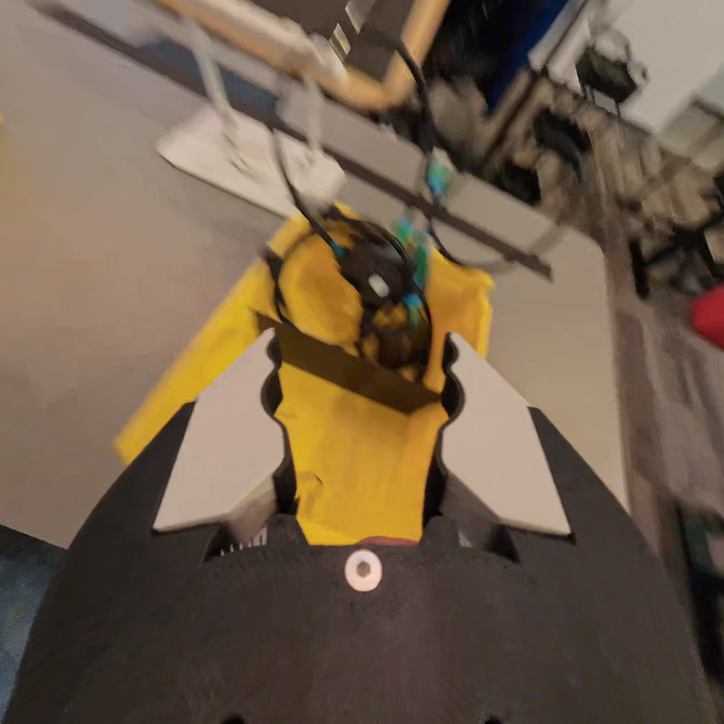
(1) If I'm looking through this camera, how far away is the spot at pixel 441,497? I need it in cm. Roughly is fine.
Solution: The depth is 7 cm.
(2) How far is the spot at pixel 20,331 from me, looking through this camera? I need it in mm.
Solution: Somewhere near 275 mm.
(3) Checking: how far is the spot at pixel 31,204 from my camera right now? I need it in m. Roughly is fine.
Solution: About 0.33 m from the camera.
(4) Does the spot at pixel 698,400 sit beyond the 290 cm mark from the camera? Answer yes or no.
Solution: No
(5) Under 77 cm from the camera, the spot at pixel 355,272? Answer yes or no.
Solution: Yes
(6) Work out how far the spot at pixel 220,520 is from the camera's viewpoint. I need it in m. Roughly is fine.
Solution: 0.06 m or so.
